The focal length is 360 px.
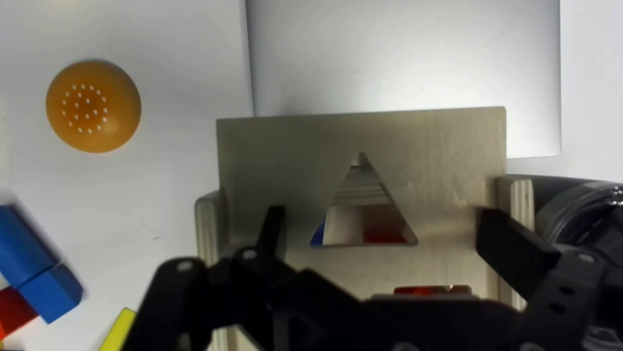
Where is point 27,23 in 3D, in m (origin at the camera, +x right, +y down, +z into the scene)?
(-0.218, -0.117, 0.271)

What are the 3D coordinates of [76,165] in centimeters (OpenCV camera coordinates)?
(-18.8, -0.9, 28.2)

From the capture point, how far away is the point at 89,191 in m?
0.28

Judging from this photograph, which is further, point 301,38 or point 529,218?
point 301,38

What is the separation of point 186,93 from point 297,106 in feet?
0.28

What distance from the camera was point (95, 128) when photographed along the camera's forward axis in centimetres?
26.2

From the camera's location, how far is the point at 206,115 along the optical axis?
27.8 centimetres

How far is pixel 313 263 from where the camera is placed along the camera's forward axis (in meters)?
0.16

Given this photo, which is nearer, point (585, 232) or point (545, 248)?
point (545, 248)

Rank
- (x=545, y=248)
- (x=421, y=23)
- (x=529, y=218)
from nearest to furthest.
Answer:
1. (x=545, y=248)
2. (x=529, y=218)
3. (x=421, y=23)

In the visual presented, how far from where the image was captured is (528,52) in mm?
260

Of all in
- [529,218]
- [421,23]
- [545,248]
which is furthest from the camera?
[421,23]

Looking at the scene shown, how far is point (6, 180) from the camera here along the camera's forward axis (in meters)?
0.28

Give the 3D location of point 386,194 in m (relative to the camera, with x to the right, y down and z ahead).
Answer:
(0.032, 0.008, 0.158)

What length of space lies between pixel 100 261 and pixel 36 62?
0.16 metres

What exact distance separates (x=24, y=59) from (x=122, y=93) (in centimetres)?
8.5

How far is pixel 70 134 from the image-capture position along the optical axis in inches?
10.36

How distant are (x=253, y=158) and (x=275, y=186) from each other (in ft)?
0.05

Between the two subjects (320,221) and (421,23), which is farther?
(421,23)

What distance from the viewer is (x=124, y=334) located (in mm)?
294

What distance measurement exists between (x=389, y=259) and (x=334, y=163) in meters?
0.05

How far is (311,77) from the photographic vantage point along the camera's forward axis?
26.4 centimetres

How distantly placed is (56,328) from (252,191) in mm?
263
